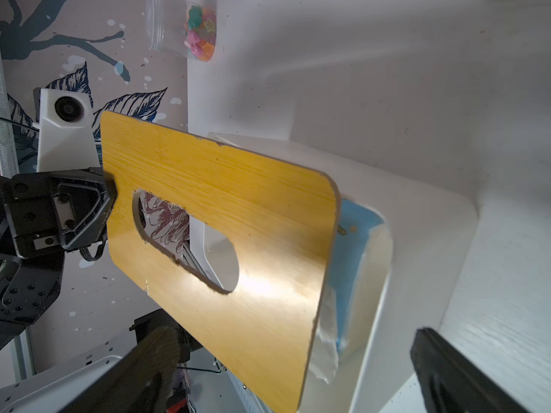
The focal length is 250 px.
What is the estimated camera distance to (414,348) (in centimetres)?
9.5

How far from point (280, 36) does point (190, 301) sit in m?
0.28

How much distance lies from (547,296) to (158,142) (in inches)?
9.06

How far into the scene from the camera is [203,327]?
159mm

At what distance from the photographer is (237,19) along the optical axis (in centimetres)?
37.2

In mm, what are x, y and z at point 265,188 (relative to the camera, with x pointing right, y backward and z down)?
(-4, -109, -7)

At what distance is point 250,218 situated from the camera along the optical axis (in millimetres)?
118

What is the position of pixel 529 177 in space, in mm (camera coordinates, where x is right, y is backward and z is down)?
(132, -120, -14)

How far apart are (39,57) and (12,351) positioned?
612 mm

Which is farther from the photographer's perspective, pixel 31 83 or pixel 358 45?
pixel 31 83

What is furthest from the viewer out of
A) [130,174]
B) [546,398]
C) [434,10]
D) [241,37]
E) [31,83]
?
[31,83]

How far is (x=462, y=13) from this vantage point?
0.14 m

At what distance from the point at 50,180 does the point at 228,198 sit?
0.628ft

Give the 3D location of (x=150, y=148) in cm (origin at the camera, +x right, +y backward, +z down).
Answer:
(-8.0, -16.8, -3.6)

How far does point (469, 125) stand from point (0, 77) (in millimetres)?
730

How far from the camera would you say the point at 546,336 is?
0.396 ft

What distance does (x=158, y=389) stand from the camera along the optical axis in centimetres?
9.0

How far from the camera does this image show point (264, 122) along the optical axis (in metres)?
0.33

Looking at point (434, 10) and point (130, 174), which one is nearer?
point (434, 10)

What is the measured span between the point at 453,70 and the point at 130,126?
0.704ft

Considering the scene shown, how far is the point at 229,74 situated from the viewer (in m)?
0.41

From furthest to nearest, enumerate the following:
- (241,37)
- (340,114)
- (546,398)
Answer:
(241,37)
(340,114)
(546,398)

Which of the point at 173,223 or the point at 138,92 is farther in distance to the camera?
the point at 173,223
